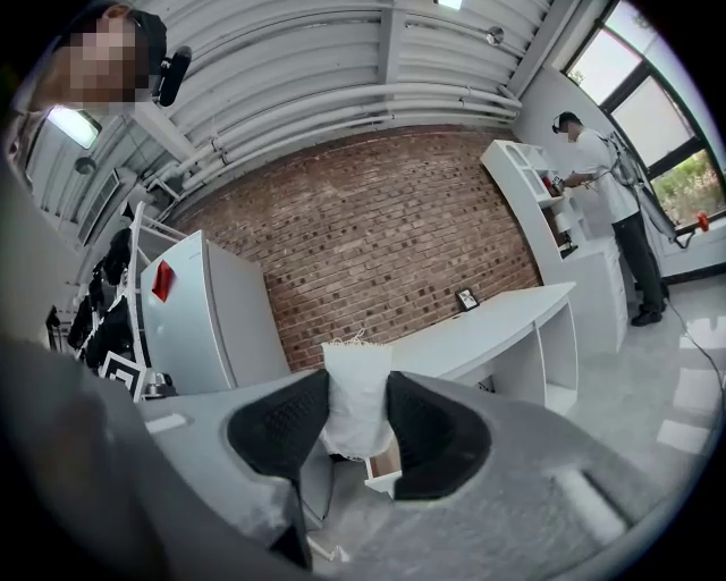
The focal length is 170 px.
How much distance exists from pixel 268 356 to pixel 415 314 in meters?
0.927

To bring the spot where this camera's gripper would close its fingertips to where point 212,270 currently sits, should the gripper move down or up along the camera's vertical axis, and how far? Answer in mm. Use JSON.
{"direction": "up", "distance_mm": 137}

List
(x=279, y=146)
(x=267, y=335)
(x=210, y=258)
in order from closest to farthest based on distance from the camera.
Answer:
(x=210, y=258) → (x=267, y=335) → (x=279, y=146)

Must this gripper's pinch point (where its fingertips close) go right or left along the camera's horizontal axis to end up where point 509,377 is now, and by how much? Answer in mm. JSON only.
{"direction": "right", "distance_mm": 878}

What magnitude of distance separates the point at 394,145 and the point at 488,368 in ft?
6.279

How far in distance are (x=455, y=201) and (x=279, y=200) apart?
1.407 meters

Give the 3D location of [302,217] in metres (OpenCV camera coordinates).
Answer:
(-0.420, -0.547, 1.182)

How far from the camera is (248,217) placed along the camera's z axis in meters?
1.194

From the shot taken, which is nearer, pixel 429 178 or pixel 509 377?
pixel 509 377

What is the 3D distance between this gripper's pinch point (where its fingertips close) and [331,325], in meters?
1.028

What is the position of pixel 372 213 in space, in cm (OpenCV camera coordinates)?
(10.0, -55.8, 117.5)

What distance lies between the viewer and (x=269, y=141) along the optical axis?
102.0 centimetres

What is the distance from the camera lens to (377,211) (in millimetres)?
1176

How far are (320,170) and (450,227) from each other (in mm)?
1132

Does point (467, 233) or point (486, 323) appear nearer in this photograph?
point (486, 323)

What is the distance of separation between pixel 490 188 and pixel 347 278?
1525 millimetres

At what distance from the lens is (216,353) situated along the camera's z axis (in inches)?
19.07

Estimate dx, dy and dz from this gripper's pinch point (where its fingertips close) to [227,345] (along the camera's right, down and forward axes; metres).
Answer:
(-0.495, 0.156, 0.439)

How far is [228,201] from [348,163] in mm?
1114

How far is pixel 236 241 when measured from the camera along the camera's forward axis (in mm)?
1176

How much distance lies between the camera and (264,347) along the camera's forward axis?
2.705 ft

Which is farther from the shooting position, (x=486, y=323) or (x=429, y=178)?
(x=429, y=178)

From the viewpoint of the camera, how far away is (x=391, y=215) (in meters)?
1.172

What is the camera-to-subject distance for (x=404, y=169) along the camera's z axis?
121.2cm

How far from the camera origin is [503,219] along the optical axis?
1.162 meters

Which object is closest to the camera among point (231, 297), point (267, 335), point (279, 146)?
point (231, 297)

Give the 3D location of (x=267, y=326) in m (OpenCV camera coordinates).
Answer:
(-0.540, 0.209, 0.929)
